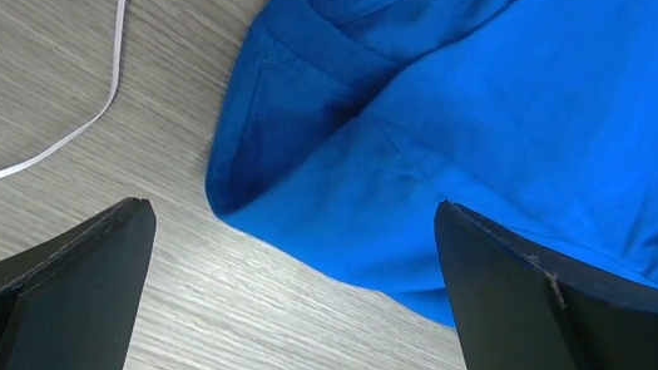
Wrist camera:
Along the tool axis, the royal blue t-shirt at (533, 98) sits beyond the tool tip by 6.9 cm.
Compared with the fingertips, the royal blue t-shirt sits off to the side by 10.1 cm to the right.
